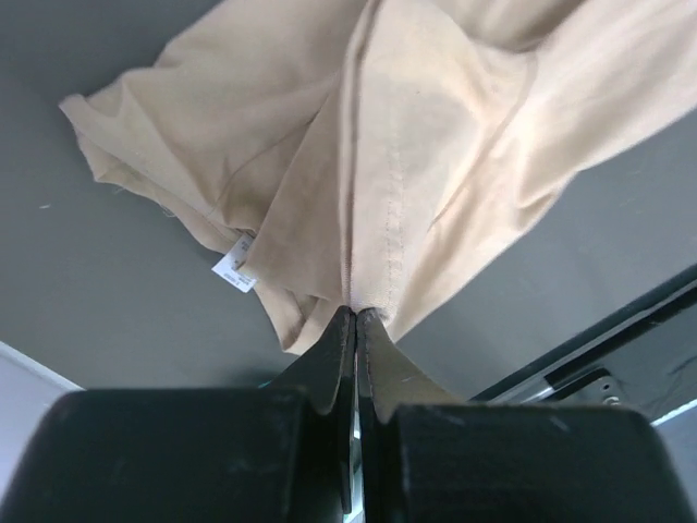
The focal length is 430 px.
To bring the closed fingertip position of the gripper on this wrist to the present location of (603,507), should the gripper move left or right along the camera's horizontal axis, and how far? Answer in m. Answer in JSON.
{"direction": "right", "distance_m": 0.016}

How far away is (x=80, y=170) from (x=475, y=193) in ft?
0.797

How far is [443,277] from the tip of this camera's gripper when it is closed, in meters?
0.162

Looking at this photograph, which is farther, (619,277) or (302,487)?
(619,277)

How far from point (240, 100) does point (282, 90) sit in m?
0.024

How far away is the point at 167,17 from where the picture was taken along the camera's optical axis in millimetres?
218

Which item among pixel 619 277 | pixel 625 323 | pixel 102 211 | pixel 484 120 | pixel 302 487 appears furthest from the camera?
pixel 625 323

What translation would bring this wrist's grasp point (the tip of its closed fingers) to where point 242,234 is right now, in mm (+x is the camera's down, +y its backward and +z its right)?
(-36, -115, -70)

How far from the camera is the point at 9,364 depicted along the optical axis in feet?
1.043

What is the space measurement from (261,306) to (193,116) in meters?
0.141

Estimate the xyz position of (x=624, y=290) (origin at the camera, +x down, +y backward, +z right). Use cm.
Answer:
(2.3, -34.3, 22.0)

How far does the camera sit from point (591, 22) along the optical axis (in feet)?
0.736

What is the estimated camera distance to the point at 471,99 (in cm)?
23.4

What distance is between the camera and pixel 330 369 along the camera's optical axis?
0.296 ft

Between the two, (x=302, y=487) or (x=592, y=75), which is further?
(x=592, y=75)

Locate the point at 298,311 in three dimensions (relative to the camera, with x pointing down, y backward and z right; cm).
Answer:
(3.6, -31.3, -4.0)

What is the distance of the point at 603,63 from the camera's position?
24.2 cm

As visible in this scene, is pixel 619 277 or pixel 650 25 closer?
pixel 650 25

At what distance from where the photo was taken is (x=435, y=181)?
0.224 metres

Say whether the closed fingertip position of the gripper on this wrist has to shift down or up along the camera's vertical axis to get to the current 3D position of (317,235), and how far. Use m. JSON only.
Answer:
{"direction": "up", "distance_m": 0.035}

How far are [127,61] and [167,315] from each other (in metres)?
0.169

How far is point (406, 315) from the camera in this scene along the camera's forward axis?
0.318 meters

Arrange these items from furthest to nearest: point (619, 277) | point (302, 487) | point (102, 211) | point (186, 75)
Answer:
point (619, 277)
point (102, 211)
point (186, 75)
point (302, 487)

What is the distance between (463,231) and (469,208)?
0.016 metres

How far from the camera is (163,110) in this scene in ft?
0.735

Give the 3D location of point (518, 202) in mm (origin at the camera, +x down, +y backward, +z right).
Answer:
(-40, -280, 109)

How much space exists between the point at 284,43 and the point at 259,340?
0.684ft
